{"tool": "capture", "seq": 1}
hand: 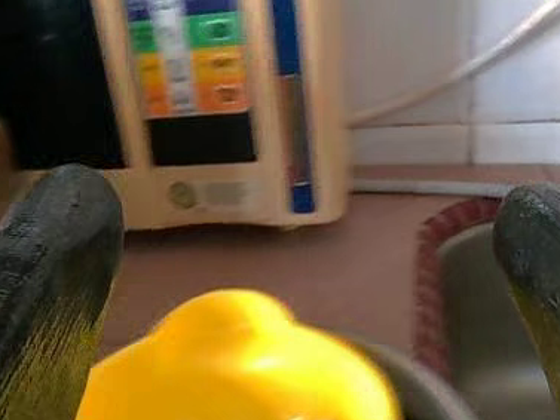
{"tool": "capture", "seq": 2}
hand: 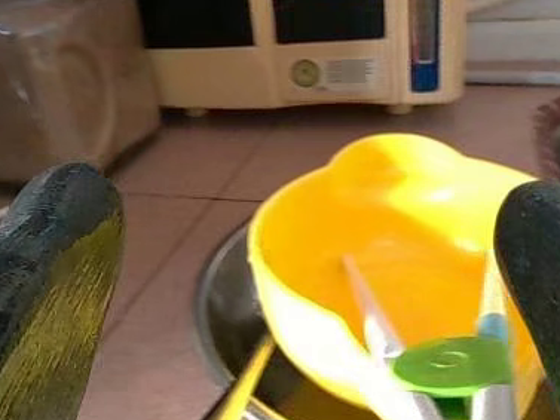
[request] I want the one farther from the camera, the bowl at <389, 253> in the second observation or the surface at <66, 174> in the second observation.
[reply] The bowl at <389, 253> in the second observation
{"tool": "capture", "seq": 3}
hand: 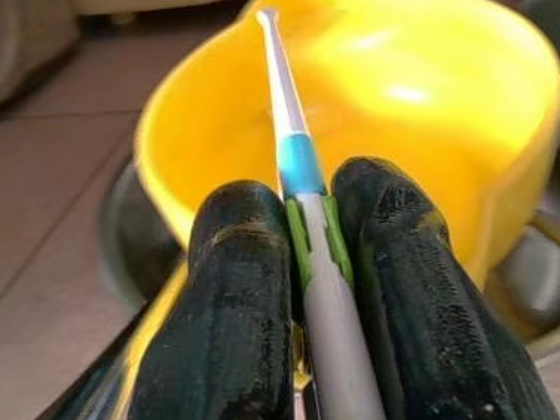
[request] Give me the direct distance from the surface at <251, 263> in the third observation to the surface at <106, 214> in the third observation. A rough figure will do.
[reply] 13 cm
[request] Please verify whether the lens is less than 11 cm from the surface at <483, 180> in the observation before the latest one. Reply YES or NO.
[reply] NO
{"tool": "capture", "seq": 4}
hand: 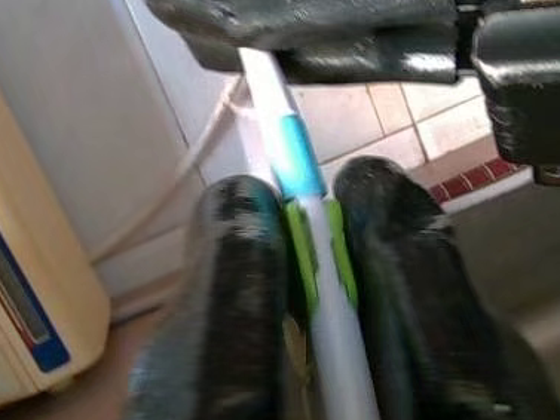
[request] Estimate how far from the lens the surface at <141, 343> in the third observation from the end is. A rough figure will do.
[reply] 25 cm
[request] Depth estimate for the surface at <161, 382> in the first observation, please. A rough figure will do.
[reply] 23 cm
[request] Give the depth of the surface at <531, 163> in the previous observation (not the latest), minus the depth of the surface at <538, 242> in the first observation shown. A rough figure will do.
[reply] 4 cm
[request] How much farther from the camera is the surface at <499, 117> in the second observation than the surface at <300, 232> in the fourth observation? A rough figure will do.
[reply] 33 cm
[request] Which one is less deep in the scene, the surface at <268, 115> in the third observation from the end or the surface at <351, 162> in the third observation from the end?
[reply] The surface at <351, 162> in the third observation from the end
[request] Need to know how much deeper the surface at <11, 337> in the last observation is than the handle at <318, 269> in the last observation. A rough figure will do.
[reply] 26 cm
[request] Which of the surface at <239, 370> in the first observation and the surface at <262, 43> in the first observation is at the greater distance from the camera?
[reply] The surface at <262, 43> in the first observation
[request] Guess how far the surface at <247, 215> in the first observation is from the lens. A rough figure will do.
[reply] 39 cm
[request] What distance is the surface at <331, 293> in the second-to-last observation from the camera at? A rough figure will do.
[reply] 8 cm
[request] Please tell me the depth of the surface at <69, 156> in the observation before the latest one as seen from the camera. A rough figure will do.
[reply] 28 cm
